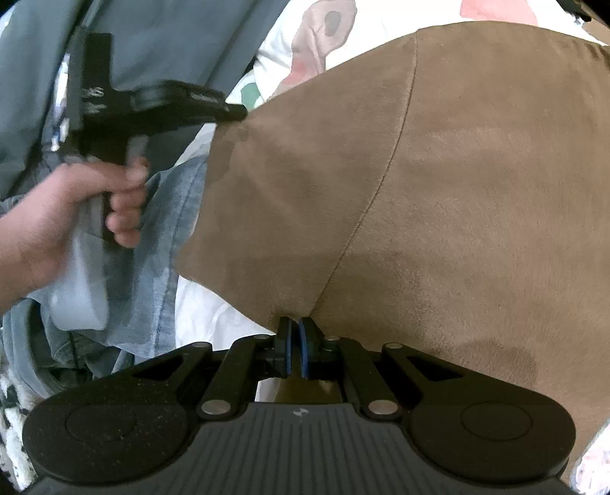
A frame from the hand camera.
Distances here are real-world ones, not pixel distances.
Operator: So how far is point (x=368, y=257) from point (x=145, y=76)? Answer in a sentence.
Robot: The direct distance between point (x=368, y=257) and point (x=145, y=76) works out to 0.333m.
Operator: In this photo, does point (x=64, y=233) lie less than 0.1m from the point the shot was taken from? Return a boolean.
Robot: false
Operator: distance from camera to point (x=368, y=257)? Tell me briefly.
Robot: Measured from the camera, point (x=368, y=257) is 0.135m away.
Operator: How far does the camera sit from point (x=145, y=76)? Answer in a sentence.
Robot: Relative to the camera, point (x=145, y=76) sits at a depth of 0.251m.
